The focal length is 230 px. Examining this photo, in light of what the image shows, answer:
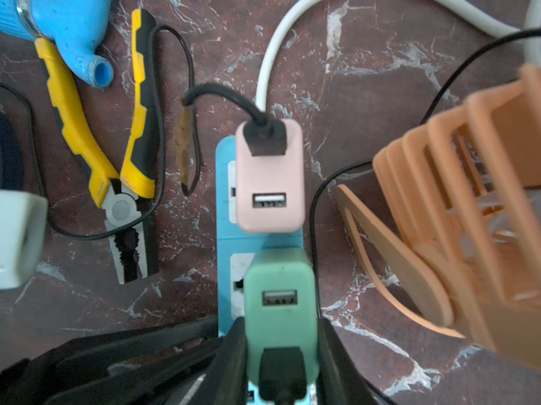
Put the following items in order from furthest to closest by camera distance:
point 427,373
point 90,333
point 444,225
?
point 90,333
point 427,373
point 444,225

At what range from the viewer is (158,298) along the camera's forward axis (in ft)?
0.53

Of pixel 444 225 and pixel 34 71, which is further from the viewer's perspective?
pixel 34 71

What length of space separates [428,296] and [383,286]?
0.251 ft

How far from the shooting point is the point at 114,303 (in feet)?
0.54

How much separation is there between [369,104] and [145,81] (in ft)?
0.51

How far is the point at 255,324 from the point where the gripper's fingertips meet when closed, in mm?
20

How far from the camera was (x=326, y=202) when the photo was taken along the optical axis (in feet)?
0.51

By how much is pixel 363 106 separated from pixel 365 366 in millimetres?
165

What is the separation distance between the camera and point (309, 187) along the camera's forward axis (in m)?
0.16

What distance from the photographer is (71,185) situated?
174 mm

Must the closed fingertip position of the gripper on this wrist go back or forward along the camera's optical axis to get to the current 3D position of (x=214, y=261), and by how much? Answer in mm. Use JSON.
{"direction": "forward", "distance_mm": 65}

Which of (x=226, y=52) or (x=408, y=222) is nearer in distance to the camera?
(x=408, y=222)

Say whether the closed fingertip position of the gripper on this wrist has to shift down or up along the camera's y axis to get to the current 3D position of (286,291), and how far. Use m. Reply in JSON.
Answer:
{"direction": "up", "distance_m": 0.021}

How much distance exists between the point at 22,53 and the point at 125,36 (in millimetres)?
83

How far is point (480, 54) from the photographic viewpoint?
0.503 feet

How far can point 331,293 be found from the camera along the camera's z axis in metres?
0.15

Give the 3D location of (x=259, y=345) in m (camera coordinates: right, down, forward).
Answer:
(-0.004, 0.047, 0.081)

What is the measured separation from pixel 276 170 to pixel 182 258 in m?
0.11

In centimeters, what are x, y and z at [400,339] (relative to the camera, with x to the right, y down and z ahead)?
(8.5, 8.3, 14.6)

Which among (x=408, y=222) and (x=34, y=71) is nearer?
(x=408, y=222)

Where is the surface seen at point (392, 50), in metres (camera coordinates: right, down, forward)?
(0.089, -0.103, 0.160)

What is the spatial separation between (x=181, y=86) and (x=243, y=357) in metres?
0.17

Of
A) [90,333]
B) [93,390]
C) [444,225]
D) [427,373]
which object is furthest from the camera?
[90,333]

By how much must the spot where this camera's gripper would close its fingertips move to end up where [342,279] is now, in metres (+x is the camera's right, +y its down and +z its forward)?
(0.043, -0.002, 0.056)

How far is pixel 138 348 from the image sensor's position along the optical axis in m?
0.12

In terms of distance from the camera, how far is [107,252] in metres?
0.17
